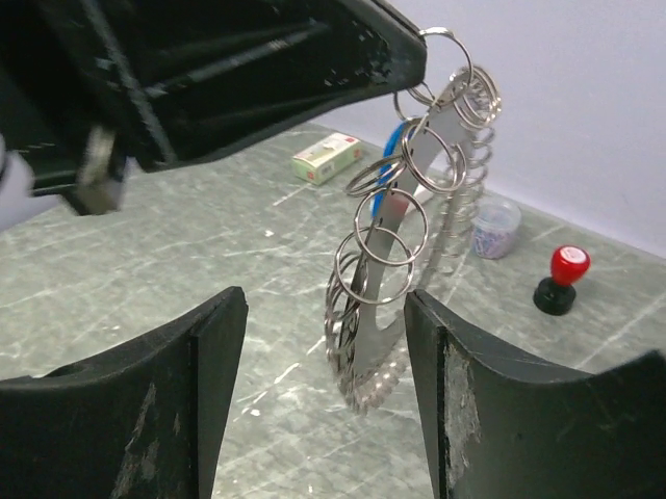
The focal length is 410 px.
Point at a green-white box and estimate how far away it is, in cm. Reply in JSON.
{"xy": [317, 163], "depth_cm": 63.9}
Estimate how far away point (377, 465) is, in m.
0.346
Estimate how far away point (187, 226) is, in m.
0.598
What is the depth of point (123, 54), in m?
0.087
